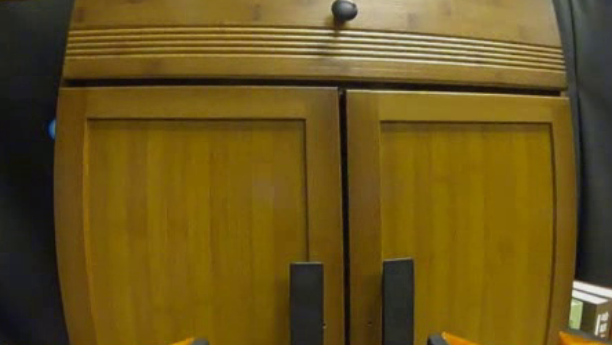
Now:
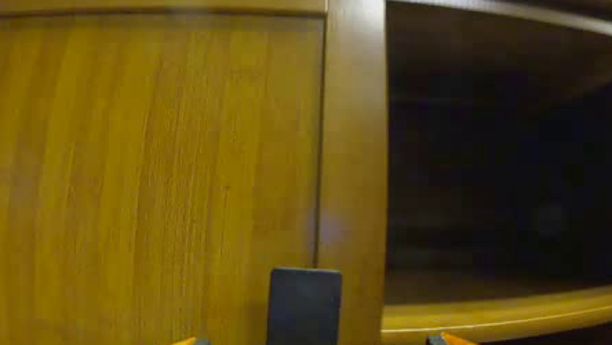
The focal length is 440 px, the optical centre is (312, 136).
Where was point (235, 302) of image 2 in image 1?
[268, 280]
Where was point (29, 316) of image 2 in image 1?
[148, 304]
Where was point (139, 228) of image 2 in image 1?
[213, 246]
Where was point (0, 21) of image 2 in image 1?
[91, 123]
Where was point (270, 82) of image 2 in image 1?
[277, 163]
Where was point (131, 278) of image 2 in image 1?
[211, 273]
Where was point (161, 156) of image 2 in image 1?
[221, 207]
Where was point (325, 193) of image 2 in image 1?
[311, 221]
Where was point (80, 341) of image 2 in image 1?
[182, 313]
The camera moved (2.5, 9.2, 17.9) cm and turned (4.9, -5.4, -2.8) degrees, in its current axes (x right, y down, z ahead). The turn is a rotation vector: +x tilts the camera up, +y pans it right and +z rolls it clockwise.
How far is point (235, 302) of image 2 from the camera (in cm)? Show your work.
Same point in image 1: (268, 280)
Lens distortion: too large to triangulate
Depth by eye ≈ 19.6 cm
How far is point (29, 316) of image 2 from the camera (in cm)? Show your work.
Same point in image 1: (148, 304)
Lens distortion: too large to triangulate
Depth by eye ≈ 18.5 cm
